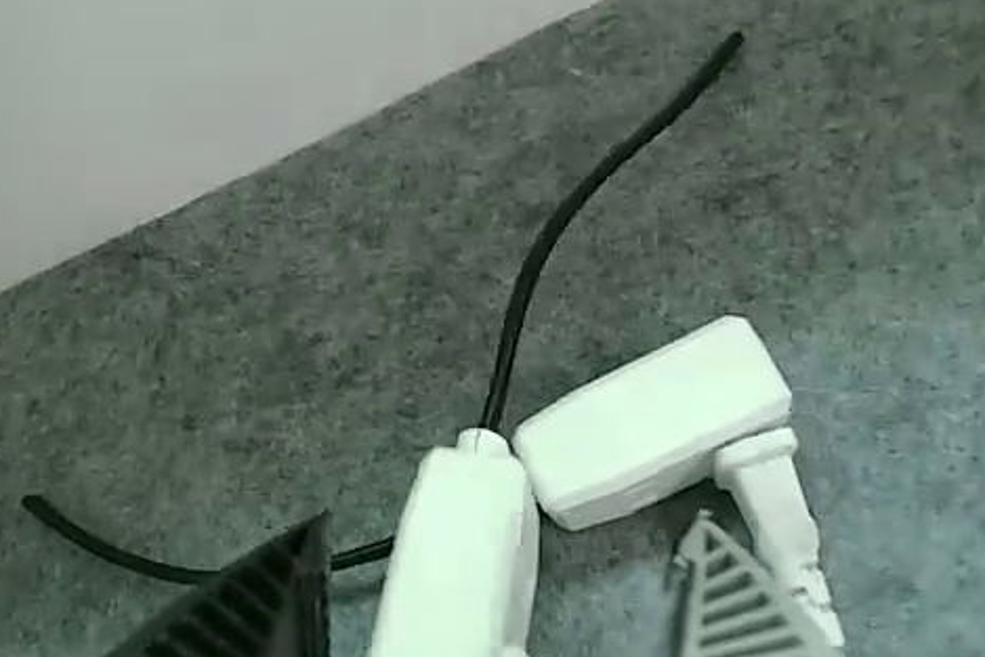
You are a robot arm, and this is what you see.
- The angled plug, length end to end? No need to be exact. Say it as you would aloud.
- Fifty millimetres
- How far away from the viewer does the angled plug sit? No need to be exact. Say it as you would aloud.
- One hundred eighty-one millimetres
- how wide the angled plug is? No need to be exact. Say it as you would aloud.
- Twenty-seven millimetres
